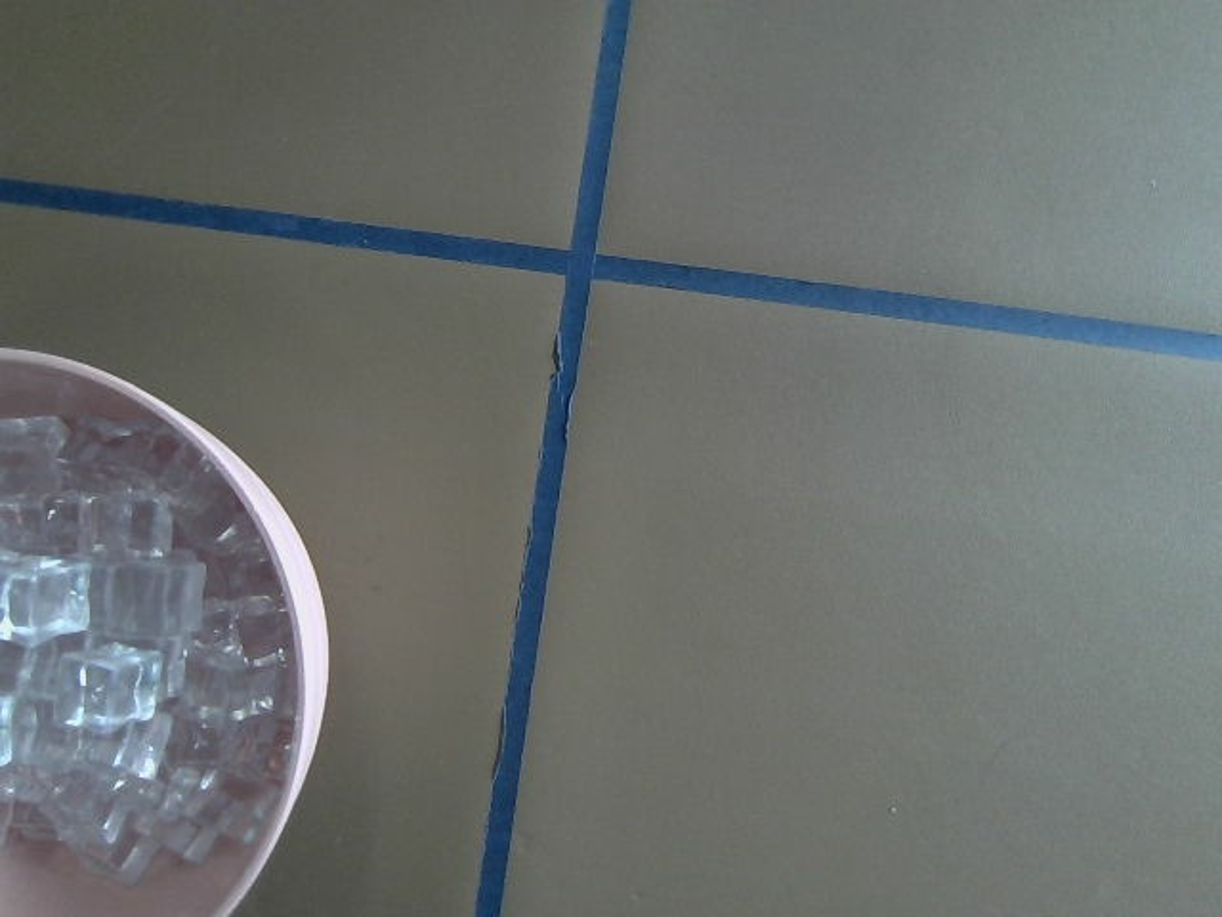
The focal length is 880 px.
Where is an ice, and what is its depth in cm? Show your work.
Position in the image: (107, 682)
Opposite edges: (60, 684), (157, 692)
Size in pixels = √((157 - 60)² + (692 - 684)²) = 97 px
Physical size ≈ 3.2 cm
Depth = focal length · physical size / size in pixels = 880 · 3.2 / 97 = 29.0 cm
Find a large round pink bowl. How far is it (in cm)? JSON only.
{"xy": [44, 883], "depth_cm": 31.8}
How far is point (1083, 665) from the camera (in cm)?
34.7
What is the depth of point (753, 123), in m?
0.35
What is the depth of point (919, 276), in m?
0.35
